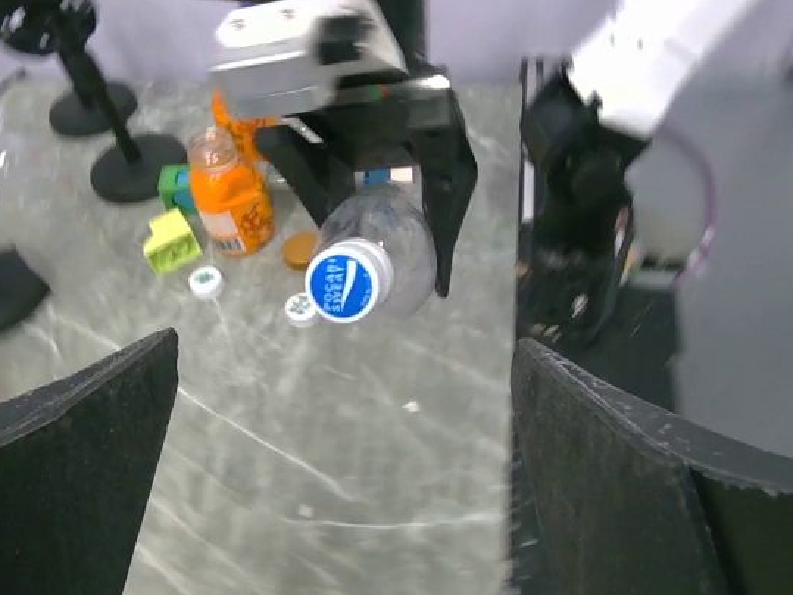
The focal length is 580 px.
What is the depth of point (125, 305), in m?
0.53
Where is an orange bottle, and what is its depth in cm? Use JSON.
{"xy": [227, 183], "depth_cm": 49.0}
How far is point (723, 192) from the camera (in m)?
0.53
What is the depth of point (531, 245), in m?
0.51
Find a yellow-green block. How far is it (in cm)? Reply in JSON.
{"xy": [171, 248], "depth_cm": 53.7}
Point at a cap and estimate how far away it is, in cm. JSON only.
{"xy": [347, 282], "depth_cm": 21.7}
